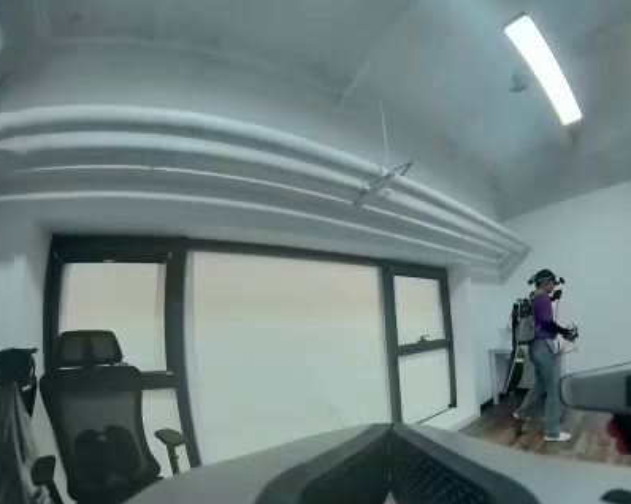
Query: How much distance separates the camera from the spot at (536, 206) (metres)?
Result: 2.433 metres
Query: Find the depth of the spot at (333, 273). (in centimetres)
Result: 210.9 centimetres
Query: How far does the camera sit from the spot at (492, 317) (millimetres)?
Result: 2419 millimetres
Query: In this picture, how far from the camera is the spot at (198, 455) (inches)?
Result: 47.7 inches
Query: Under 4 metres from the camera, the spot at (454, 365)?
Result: yes
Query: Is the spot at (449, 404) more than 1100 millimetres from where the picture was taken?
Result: yes
